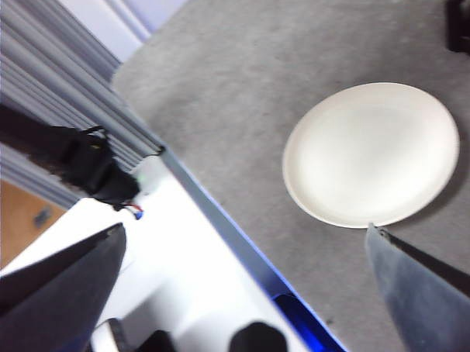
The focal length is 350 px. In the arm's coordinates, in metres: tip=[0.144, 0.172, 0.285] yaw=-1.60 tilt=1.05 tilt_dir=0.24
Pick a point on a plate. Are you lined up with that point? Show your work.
Plate: at (371, 154)
Going straight down, the gripper lands at: (372, 345)
Offset right in the picture ≈ 0.040 m
Offset up in the picture ≈ 0.210 m
Picture right, in the arm's axes = (cos(yaw), sin(yaw)) = (cos(-1.60), sin(-1.60)) = (-0.029, -1.000)
Picture up, in the arm's axes = (-sin(yaw), cos(yaw)) = (1.000, -0.029)
Move = offset right · picture right + offset up · picture up = 0.040 · (-0.029, -1.000) + 0.210 · (1.000, -0.029) = (0.209, -0.046) m
Target = tip + move = (0.144, 0.172) + (0.209, -0.046) = (0.353, 0.126) m
Distance to move = √(0.209² + (-0.046)²) = 0.214 m
Lined up (within 0.02 m)? 0.214 ≥ 0.02, so no
